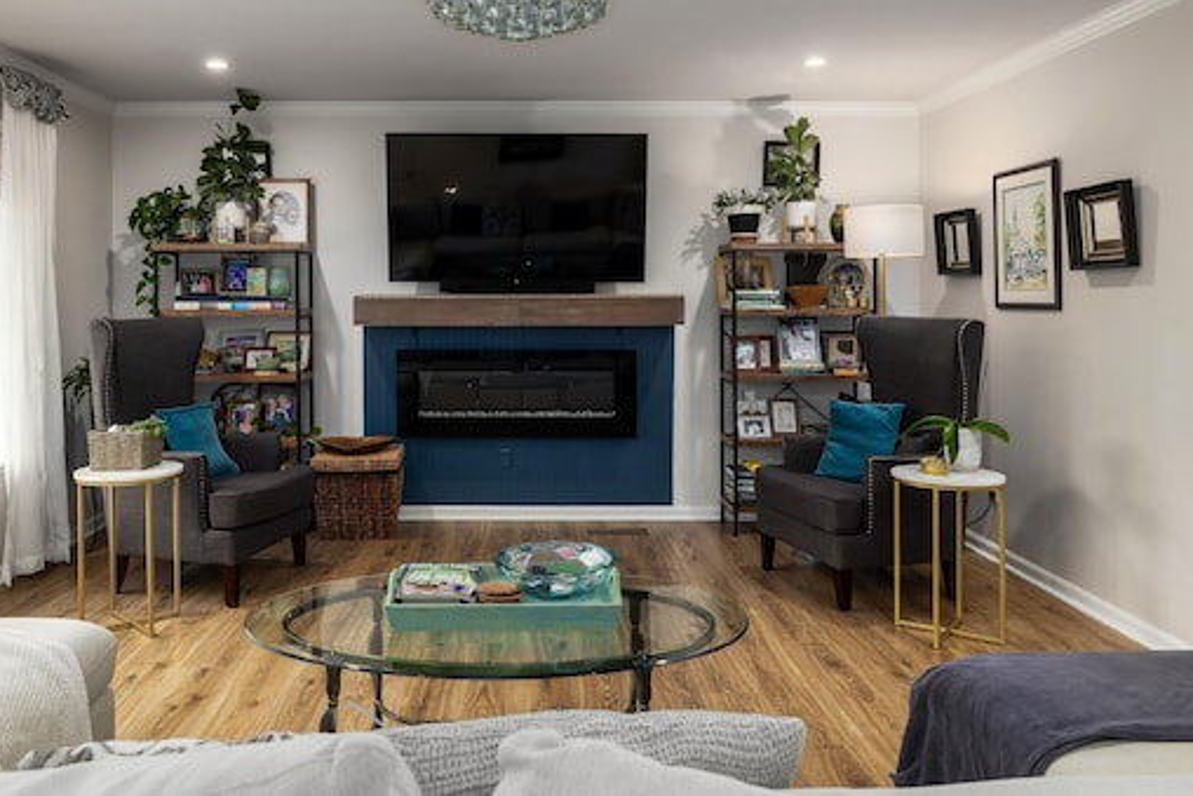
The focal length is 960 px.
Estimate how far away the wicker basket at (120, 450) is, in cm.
378.1
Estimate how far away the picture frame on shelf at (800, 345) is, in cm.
545.3
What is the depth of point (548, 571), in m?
2.89
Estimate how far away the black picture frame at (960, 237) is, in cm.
507.8
